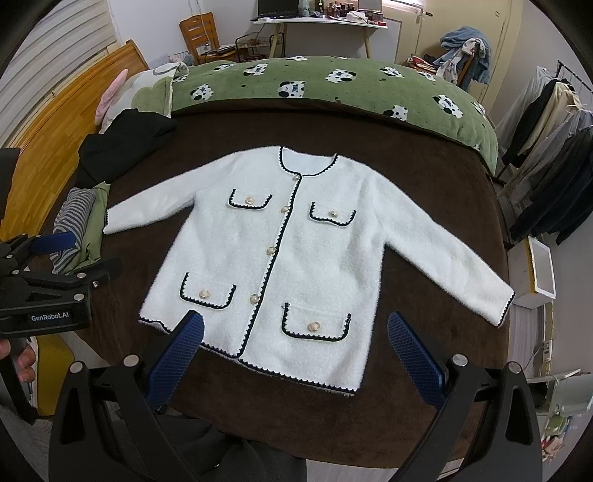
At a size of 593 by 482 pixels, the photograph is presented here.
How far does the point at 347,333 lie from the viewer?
0.387 meters

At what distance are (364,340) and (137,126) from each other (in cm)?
106.6

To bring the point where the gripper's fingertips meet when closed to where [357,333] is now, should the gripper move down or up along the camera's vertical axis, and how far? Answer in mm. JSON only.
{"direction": "down", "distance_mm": 125}

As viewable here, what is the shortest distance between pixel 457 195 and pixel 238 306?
0.660 m

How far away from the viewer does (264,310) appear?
0.426m

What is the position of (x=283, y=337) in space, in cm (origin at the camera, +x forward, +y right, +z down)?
(40.0, -2.5, 17.2)

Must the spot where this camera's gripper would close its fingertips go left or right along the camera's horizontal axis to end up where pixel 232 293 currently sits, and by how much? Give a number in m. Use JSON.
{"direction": "left", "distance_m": 0.134}

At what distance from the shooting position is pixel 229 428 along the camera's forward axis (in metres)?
0.320

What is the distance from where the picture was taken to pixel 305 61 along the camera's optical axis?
693mm

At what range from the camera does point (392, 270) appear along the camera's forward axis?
1.492 ft

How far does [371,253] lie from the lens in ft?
1.504

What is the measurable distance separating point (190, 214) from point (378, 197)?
489 mm

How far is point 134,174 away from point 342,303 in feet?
2.734

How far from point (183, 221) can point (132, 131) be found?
22.30 inches

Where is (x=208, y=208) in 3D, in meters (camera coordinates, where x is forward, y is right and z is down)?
(0.544, -0.227, -0.097)

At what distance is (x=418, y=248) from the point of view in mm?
468

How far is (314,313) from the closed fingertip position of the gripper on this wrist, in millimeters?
306

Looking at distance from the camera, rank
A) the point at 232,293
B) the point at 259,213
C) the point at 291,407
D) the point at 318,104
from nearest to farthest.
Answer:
the point at 291,407 < the point at 232,293 < the point at 259,213 < the point at 318,104

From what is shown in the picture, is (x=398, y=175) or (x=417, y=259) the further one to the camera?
(x=398, y=175)

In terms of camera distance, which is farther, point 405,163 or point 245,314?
point 405,163

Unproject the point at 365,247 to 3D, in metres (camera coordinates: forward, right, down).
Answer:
(0.468, 0.146, 0.002)

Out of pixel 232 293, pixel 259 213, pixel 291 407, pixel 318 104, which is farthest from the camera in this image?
pixel 318 104

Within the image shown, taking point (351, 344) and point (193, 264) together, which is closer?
point (351, 344)

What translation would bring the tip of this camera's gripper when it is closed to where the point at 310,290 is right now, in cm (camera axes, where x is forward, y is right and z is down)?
(31.3, 2.5, 5.2)

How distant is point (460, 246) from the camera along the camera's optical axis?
0.461 m

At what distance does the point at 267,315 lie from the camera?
421mm

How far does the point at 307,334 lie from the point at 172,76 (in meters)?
1.091
